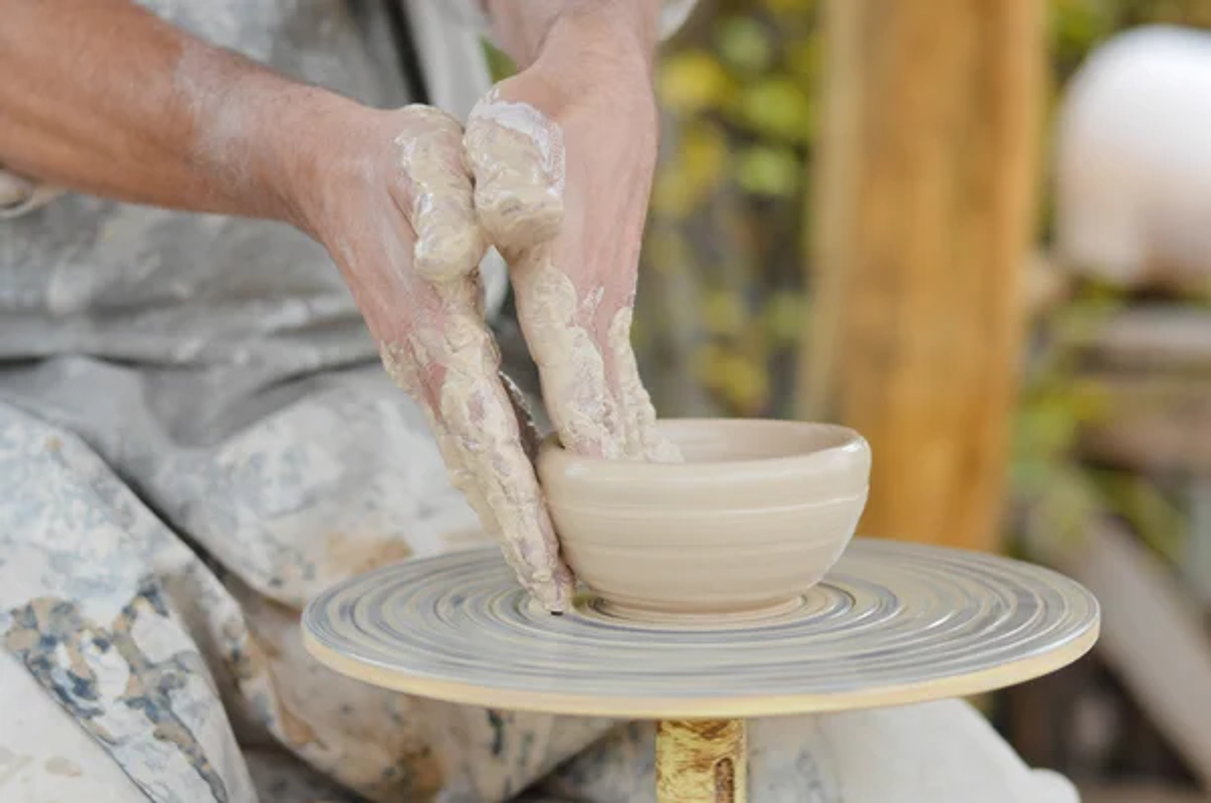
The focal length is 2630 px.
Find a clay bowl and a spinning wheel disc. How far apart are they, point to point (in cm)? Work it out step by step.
Clay bowl: pixel (709, 517), depth ≈ 99.3 cm
Spinning wheel disc: pixel (697, 666), depth ≈ 95.0 cm
Gap in the image plane ≈ 5.2 cm
Depth gap = 99.3 - 95.0 = 4.3 cm
Straight-line distance = sqrt(gap in the image plane^2 + depth gap^2) = sqrt(5.2^2 + 4.3^2) = 6.7 cm
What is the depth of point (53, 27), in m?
1.134
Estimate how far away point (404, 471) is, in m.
1.167
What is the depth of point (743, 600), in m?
1.022
